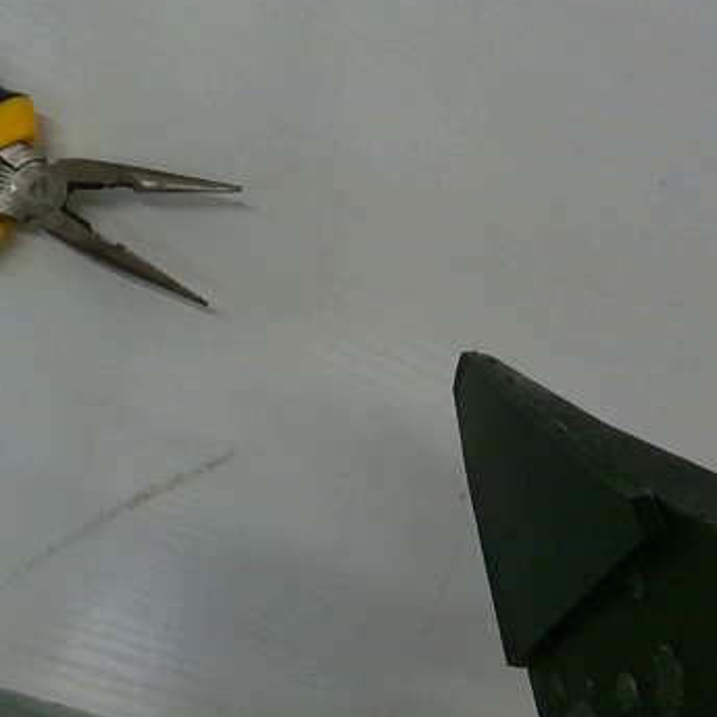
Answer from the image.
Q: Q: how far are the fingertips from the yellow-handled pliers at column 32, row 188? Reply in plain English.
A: Measured at the fingertips, my distance to the yellow-handled pliers at column 32, row 188 is 10.8 cm.
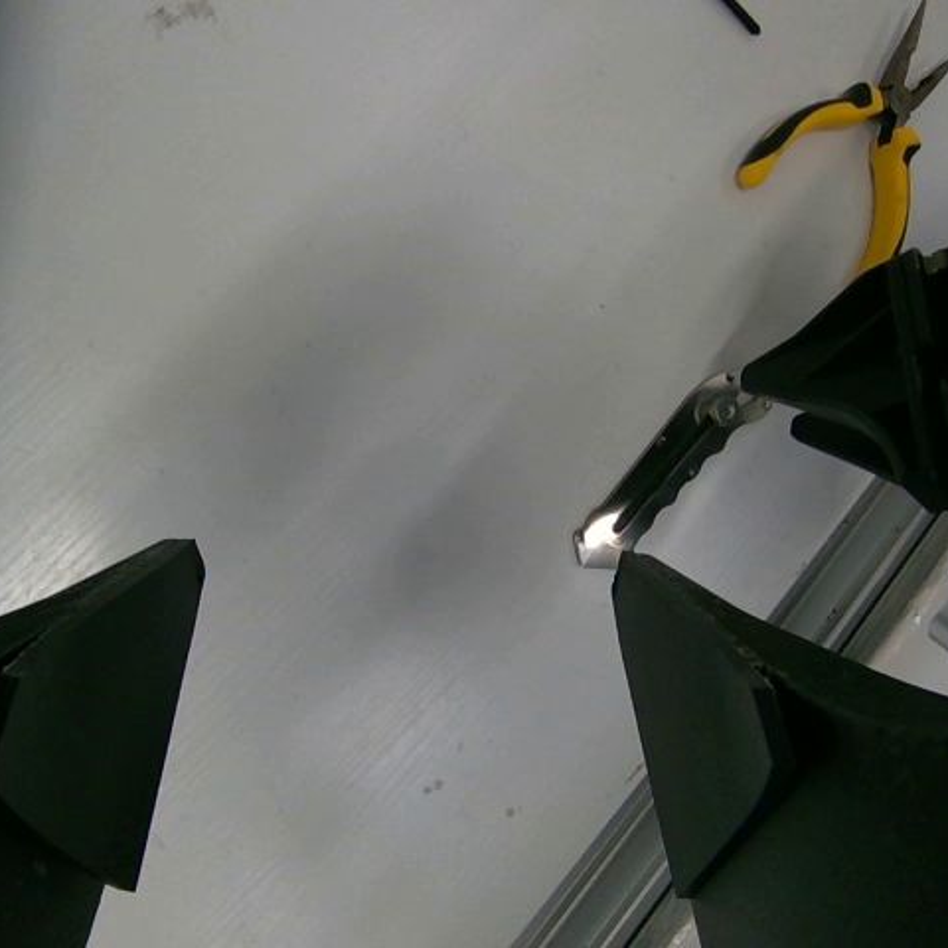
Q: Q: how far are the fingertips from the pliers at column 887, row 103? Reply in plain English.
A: Measured at the fingertips, my distance to the pliers at column 887, row 103 is 40.4 cm.
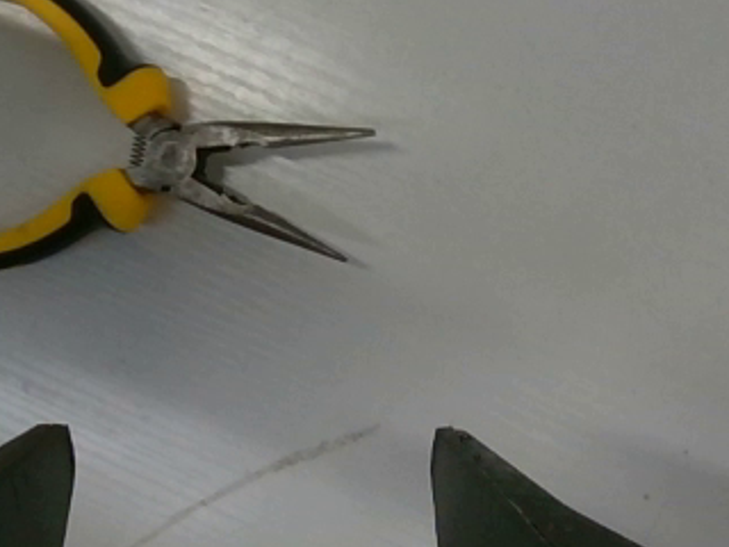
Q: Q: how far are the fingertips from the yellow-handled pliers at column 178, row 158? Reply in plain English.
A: Measured at the fingertips, my distance to the yellow-handled pliers at column 178, row 158 is 13.1 cm.
